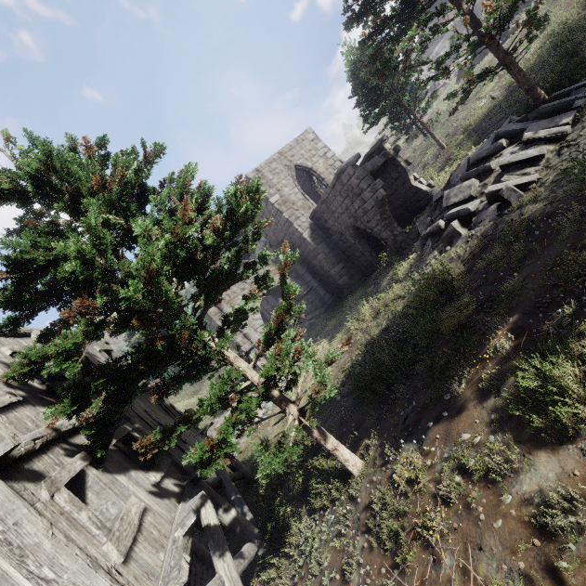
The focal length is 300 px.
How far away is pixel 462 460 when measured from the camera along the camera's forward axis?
4.33 metres

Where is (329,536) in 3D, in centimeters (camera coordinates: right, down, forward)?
(76, 512, 623)

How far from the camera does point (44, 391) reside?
585 cm

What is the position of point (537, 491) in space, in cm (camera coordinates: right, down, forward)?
(281, 229, 341)

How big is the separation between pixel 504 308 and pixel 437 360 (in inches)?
64.8

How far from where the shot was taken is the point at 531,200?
7484 mm

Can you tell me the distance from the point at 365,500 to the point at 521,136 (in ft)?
38.3

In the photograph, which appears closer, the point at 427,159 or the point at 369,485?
the point at 369,485

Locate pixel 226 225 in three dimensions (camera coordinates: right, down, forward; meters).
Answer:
(-1.29, -1.31, 5.74)

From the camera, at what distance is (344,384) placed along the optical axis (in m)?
10.5

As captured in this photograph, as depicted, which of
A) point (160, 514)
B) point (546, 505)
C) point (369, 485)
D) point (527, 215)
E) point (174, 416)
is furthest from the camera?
point (174, 416)

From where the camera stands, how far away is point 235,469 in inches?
476

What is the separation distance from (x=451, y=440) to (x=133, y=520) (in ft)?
17.0

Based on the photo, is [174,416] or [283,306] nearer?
[283,306]

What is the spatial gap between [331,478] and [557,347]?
5859mm

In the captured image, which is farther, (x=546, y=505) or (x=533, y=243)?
(x=533, y=243)

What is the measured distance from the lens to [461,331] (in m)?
6.67

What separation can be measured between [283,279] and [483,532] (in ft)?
15.8

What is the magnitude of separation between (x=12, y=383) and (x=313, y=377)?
5.62m

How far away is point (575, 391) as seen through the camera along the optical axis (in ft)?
11.7

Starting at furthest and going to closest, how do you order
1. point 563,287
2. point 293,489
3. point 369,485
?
point 293,489, point 369,485, point 563,287

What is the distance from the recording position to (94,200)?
5287 mm

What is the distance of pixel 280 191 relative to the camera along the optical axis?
61.1ft
